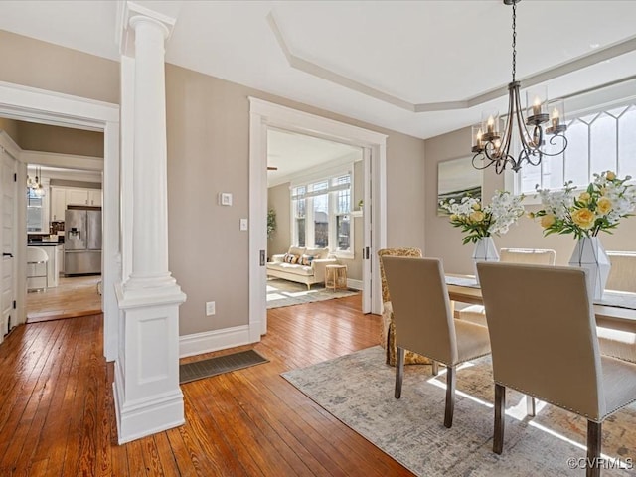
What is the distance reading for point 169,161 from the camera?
2748 millimetres

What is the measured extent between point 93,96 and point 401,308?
115 inches

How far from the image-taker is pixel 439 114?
156 inches

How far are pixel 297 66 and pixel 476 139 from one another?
1667mm

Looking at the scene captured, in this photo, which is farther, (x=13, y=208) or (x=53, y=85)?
(x=13, y=208)

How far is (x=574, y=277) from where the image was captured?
118 cm

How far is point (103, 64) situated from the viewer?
2629 mm

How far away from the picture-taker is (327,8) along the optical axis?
2250 mm

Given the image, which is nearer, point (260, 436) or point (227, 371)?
point (260, 436)

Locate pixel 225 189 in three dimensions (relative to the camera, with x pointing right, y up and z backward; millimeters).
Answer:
(-890, 471, -3041)

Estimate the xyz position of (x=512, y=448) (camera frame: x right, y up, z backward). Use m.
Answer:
(0.99, -1.07, -1.62)

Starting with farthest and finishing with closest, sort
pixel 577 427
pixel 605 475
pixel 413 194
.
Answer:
pixel 413 194 → pixel 577 427 → pixel 605 475

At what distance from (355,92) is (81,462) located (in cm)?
355

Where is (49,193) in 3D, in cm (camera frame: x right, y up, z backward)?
(-685, 115, -809)

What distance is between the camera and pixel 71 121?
2.57 m

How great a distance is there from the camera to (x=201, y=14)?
7.06ft

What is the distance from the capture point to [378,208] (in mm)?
4309

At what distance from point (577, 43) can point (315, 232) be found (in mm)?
5954

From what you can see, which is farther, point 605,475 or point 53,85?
point 53,85

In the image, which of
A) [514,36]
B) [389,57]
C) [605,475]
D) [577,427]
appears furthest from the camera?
[389,57]

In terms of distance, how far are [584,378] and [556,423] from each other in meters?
0.83

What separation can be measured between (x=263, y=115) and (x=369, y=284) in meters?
2.53

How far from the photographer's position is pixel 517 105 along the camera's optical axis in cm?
228
